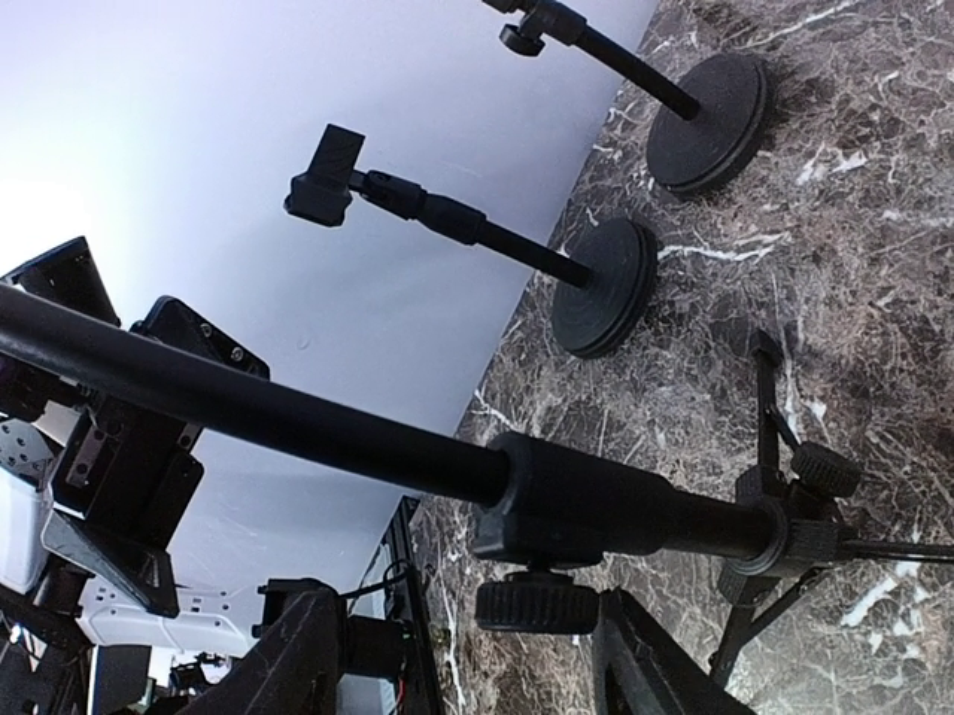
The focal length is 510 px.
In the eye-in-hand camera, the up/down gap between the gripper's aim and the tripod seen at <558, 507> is 1 inch up.
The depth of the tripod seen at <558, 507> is 3 inches.
